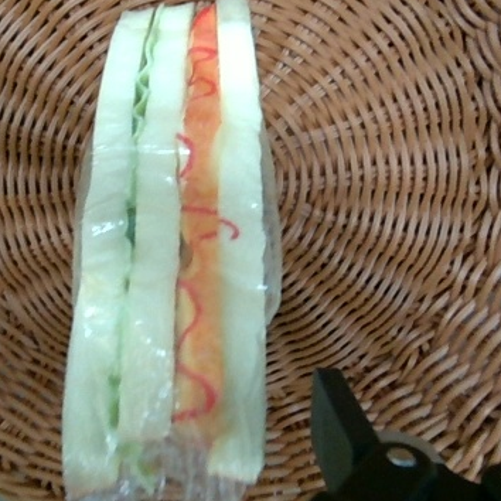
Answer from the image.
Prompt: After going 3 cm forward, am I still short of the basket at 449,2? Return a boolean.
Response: True

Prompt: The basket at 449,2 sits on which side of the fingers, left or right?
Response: Right.

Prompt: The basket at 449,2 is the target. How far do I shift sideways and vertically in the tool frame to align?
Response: Right by 10.5 cm; up by 11.8 cm.

